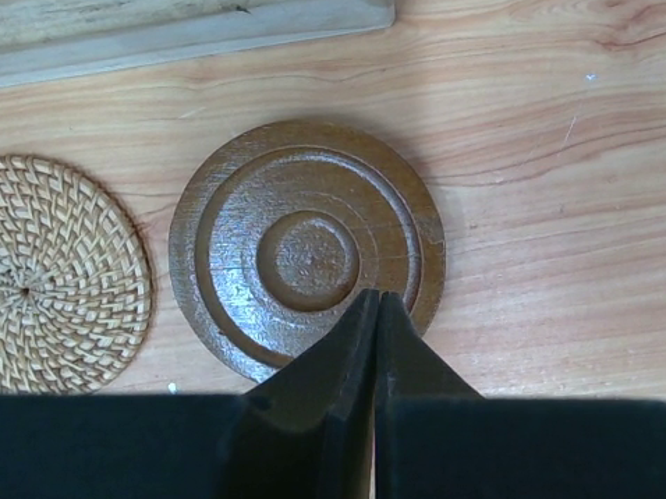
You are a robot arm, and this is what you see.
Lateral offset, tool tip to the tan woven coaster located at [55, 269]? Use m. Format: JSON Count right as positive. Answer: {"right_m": -0.137}
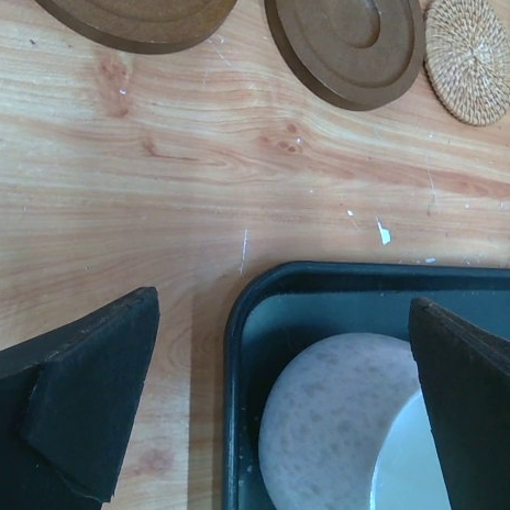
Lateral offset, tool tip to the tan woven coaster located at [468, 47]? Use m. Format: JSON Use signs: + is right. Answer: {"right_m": 0.127}
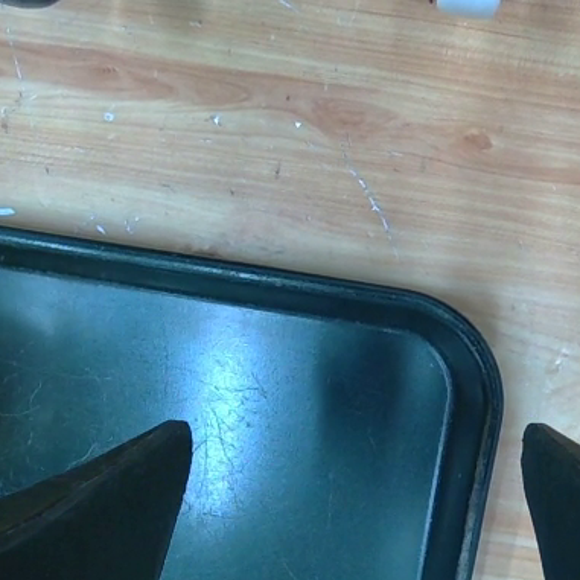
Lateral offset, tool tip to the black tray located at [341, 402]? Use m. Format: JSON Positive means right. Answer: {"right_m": -0.008}
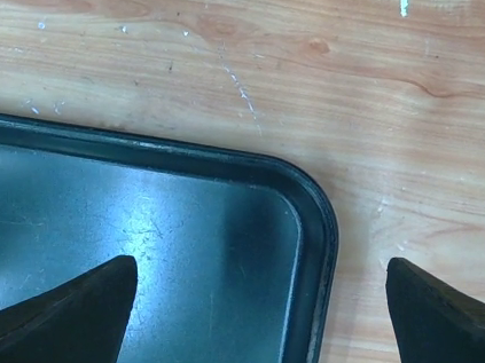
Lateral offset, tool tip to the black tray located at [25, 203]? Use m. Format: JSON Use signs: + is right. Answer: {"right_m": -0.119}
